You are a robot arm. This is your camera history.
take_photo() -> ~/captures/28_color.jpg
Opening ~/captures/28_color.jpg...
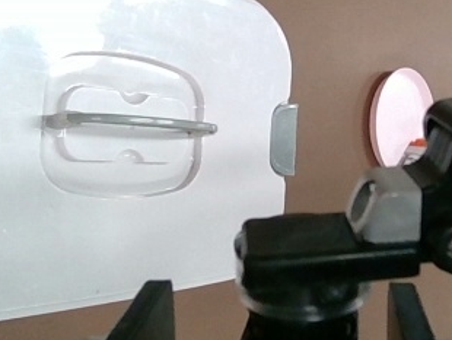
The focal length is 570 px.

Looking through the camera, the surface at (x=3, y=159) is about 13.8 inches away.
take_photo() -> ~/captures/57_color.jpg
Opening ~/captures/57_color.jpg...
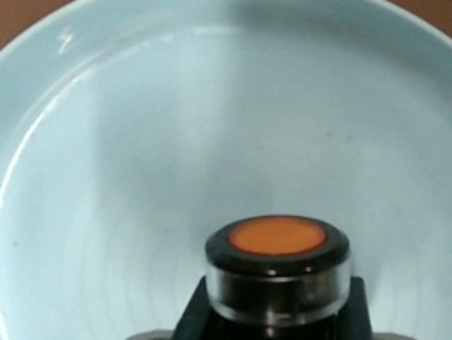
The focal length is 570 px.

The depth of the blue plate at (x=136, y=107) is 6.3 inches.
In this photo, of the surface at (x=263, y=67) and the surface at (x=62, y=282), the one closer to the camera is the surface at (x=263, y=67).
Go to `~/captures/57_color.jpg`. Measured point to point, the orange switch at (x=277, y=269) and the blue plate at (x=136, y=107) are 2.5 inches apart.
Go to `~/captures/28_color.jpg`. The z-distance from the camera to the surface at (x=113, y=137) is 15.5 inches.
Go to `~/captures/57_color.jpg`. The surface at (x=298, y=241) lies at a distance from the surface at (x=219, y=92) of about 1.8 inches.
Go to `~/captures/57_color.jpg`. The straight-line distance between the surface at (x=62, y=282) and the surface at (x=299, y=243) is 3.2 inches.
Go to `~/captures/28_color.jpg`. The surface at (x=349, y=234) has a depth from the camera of 4.9 inches.
